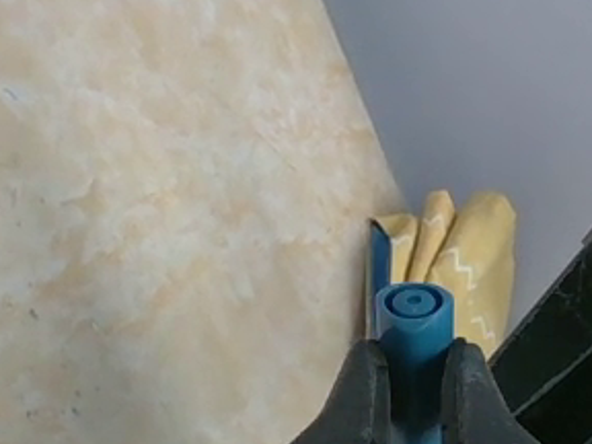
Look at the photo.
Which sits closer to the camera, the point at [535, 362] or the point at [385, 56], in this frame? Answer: the point at [535, 362]
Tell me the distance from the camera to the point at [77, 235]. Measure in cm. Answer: 40.9 cm
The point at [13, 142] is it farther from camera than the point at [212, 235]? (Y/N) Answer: N
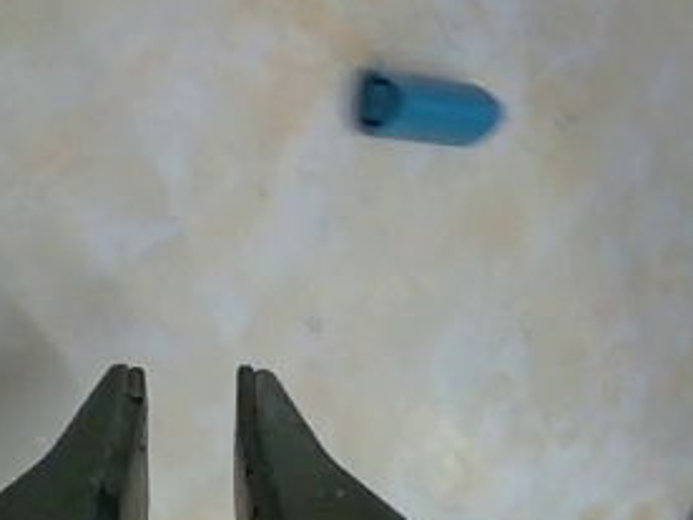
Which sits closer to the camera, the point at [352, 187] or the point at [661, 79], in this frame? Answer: the point at [352, 187]
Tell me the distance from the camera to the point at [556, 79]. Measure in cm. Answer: 25.2 cm
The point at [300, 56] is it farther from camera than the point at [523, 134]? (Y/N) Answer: N
